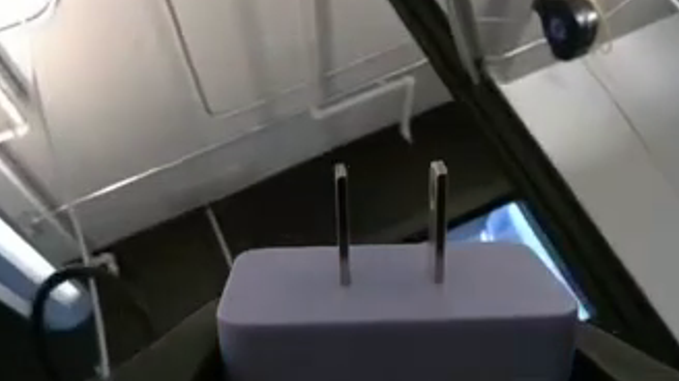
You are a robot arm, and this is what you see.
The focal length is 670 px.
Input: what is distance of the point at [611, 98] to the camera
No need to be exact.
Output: The depth is 350 centimeters.
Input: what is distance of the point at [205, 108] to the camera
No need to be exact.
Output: The depth is 291 centimeters.
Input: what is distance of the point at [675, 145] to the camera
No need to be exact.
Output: The depth is 333 centimeters.
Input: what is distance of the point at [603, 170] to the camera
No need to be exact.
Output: The depth is 332 centimeters.
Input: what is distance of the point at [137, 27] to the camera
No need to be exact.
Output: The depth is 239 centimeters.
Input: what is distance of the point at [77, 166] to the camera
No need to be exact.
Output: The depth is 283 centimeters.
